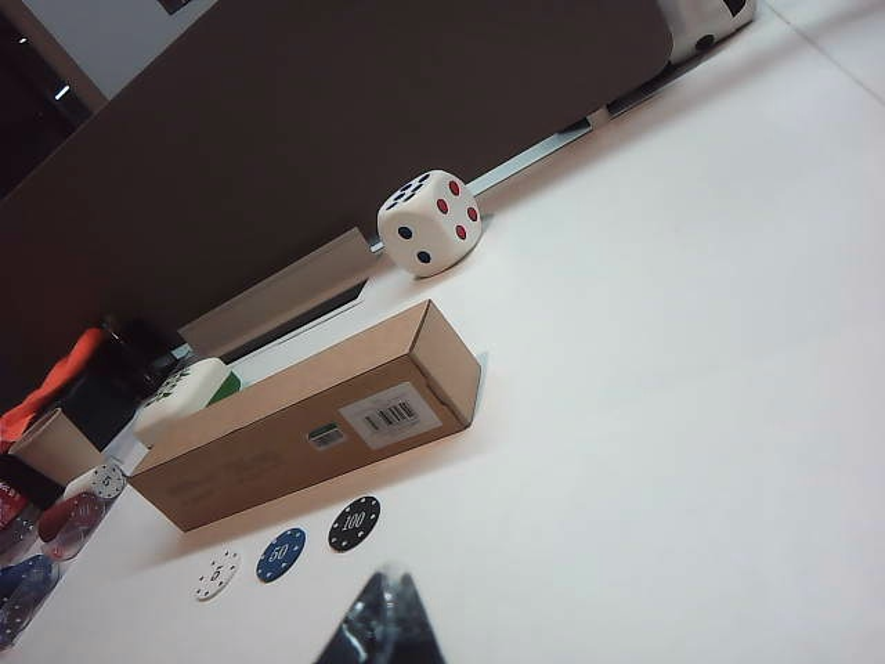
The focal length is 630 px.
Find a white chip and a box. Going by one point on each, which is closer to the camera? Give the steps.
White chip: at (216, 577), depth ≈ 44.1 cm
Box: at (389, 390), depth ≈ 39.8 cm
Comparison: 39.8 < 44.1
Closer to the camera: box
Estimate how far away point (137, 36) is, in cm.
250.1
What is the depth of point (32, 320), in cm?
103.0
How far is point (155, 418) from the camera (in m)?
0.648
